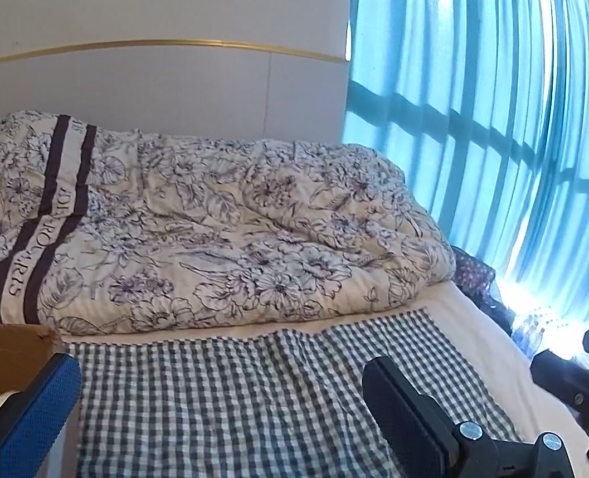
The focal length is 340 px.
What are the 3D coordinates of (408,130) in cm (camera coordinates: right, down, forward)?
(56.4, -51.5, 153.1)

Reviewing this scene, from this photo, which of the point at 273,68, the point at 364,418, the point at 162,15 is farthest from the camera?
the point at 273,68

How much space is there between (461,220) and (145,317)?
1.905 meters

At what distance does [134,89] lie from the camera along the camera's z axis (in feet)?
3.466

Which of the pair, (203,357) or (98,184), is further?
(98,184)

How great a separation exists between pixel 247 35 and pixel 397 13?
0.726m

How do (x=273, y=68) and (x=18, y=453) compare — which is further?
(x=273, y=68)

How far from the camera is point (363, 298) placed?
2.153ft

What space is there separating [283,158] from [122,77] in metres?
0.684

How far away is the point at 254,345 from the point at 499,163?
6.404ft

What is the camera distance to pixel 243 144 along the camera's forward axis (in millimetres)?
951

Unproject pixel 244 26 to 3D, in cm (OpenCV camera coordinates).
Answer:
(-14.4, -79.3, 109.6)

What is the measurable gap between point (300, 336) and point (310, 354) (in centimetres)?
3.6

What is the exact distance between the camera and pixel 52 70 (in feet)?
2.999

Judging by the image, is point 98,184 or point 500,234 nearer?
point 98,184

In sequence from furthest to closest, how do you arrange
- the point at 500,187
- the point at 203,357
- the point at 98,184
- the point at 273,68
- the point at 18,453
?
the point at 500,187, the point at 273,68, the point at 98,184, the point at 203,357, the point at 18,453

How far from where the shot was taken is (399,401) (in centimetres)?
8.9

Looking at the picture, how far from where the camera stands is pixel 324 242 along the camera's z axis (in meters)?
0.756

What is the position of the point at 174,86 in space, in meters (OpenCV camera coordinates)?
(-0.409, -0.563, 1.102)

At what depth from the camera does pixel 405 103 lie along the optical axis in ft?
4.850

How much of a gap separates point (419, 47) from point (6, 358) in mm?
1794

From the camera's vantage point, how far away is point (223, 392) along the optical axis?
46.1 cm

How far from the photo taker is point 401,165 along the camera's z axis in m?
1.602
